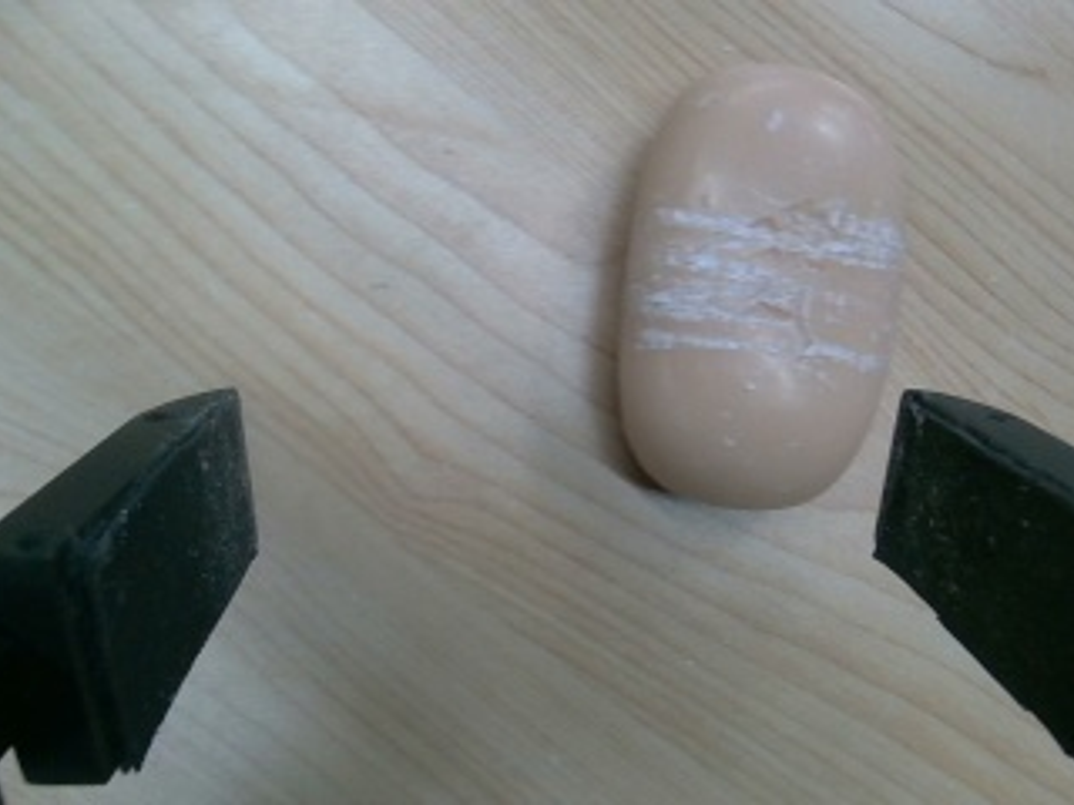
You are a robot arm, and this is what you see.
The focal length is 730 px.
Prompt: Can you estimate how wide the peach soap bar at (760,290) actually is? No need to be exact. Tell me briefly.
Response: The width across the peach soap bar at (760,290) works out to 5 cm.

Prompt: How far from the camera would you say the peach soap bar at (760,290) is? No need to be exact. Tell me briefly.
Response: Looking through the camera, the peach soap bar at (760,290) is about 14 cm away.

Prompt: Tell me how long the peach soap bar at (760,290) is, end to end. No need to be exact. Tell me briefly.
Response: Lengthwise, the peach soap bar at (760,290) comes in at around 9 cm.

